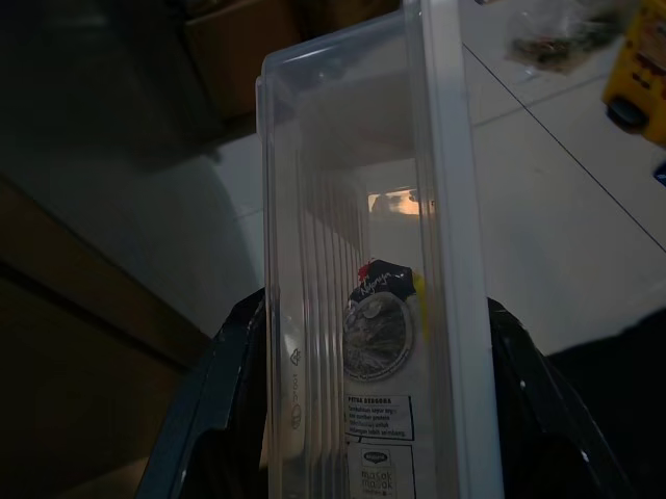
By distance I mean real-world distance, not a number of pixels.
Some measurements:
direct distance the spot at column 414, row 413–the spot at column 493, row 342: 3 centimetres.
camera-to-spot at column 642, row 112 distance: 85 centimetres.
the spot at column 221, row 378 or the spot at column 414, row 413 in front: The spot at column 221, row 378.
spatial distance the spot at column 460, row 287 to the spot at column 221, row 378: 4 centimetres.
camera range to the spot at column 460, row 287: 7 centimetres.
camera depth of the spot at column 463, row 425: 7 centimetres.
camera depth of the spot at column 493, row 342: 8 centimetres.
